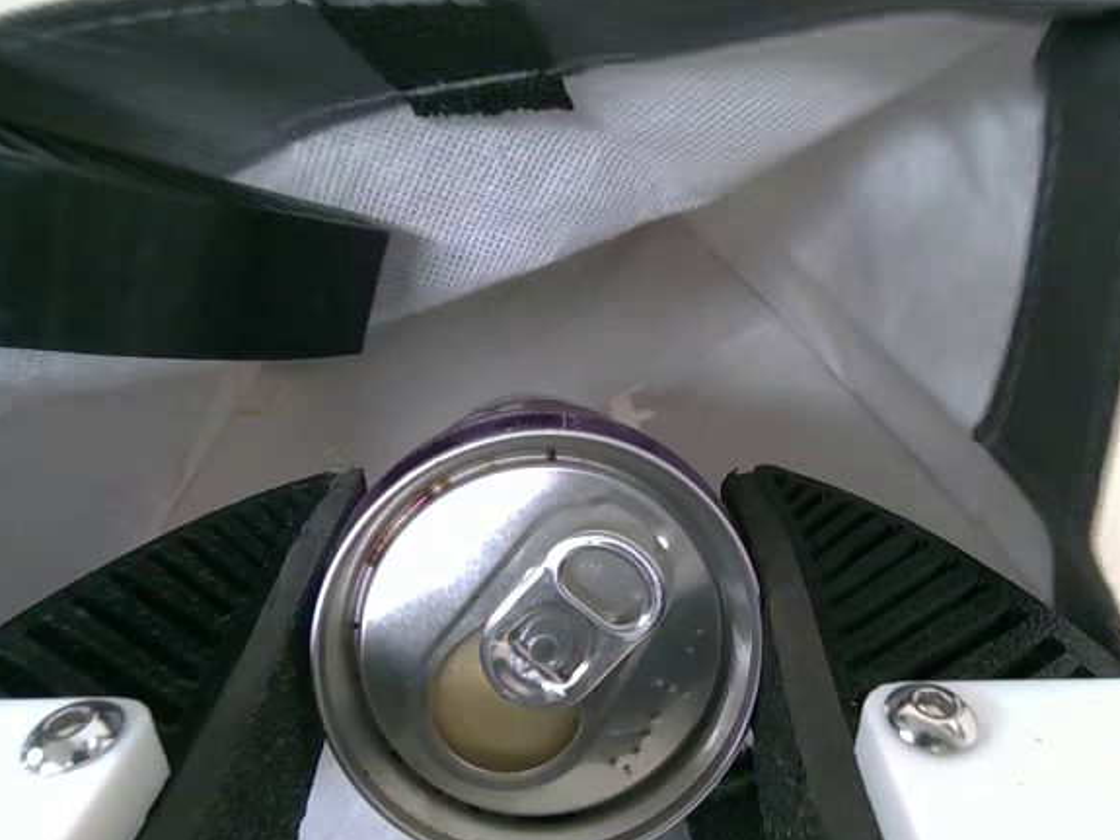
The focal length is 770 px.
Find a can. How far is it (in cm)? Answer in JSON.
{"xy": [536, 638], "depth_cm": 9.2}
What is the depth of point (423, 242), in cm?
14.4
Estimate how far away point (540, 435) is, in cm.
9.4
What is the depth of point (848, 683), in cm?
7.5
